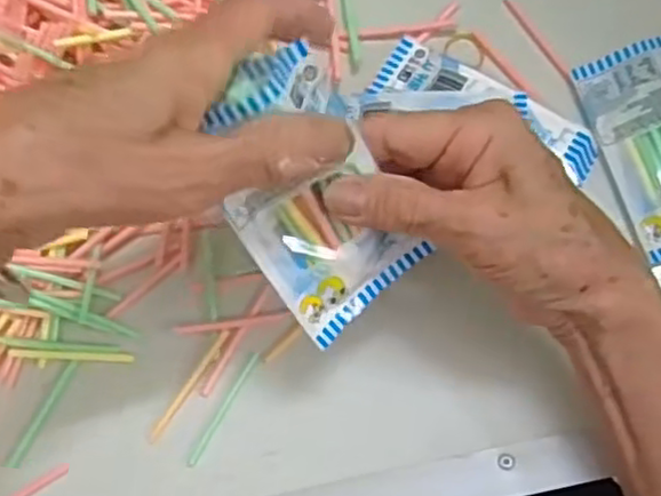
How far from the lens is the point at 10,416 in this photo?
1.255 ft

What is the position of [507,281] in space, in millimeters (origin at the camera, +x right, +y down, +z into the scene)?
(65, 14, 279)

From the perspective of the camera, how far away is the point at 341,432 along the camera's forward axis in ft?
1.169

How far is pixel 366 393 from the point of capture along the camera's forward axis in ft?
1.180

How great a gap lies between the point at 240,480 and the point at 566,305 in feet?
0.581

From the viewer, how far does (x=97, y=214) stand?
23.5 cm

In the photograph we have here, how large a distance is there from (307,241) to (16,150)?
11.6 cm

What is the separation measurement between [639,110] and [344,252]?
17.4 centimetres

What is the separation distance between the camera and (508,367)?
1.155 ft

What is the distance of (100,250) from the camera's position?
39.2cm

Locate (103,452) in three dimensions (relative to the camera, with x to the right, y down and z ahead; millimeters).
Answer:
(-113, 103, 373)

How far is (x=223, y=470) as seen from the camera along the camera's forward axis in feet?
1.182

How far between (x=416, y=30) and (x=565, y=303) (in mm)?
185

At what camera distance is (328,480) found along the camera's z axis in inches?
13.80

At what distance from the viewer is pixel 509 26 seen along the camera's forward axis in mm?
405

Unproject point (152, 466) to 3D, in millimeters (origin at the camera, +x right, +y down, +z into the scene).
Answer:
(-87, 109, 366)

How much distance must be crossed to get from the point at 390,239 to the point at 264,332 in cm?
9.1

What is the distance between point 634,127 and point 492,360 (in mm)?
133
